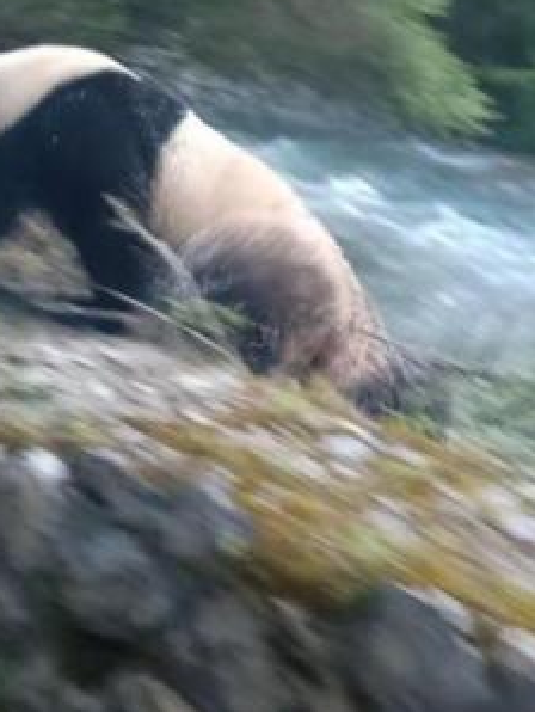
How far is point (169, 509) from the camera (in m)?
3.773
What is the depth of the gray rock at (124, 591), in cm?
384.2
